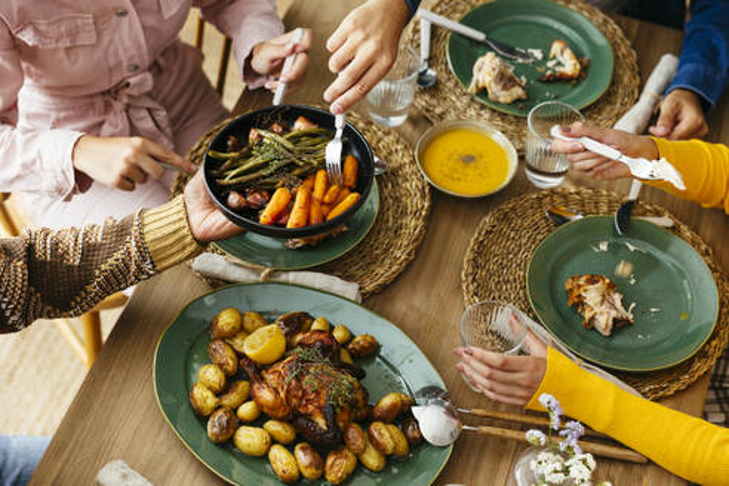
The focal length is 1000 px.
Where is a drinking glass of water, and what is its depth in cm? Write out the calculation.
Location: (492, 329)
Edges: (461, 343), (525, 316)
Apparent size = sqrt((525 - 461)^2 + (343 - 316)^2) = 69 px
Actual size ≈ 9.3 cm
Distance from the camera = focal length * actual size / apparent size = 1000 * 9.3 / 69 = 134.8 cm
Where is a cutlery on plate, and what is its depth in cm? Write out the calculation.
Location: (452, 425)
Edges: (414, 414), (645, 458)
Apparent size = sqrt((645 - 414)^2 + (458 - 414)^2) = 235 px
Actual size ≈ 29.0 cm
Distance from the camera = focal length * actual size / apparent size = 1000 * 29.0 / 235 = 123.4 cm
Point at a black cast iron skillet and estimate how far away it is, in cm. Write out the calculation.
Location: (288, 119)
Edges: (203, 169), (372, 162)
Apparent size = sqrt((372 - 203)^2 + (169 - 162)^2) = 169 px
Actual size ≈ 23.9 cm
Distance from the camera = focal length * actual size / apparent size = 1000 * 23.9 / 169 = 141.4 cm
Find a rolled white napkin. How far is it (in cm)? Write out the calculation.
Location: (260, 274)
Edges: (193, 263), (359, 289)
Apparent size = sqrt((359 - 193)^2 + (289 - 263)^2) = 168 px
Actual size ≈ 22.8 cm
Distance from the camera = focal length * actual size / apparent size = 1000 * 22.8 / 168 = 135.7 cm
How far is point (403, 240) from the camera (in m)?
1.415
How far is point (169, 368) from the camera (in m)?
1.268
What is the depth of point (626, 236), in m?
1.434
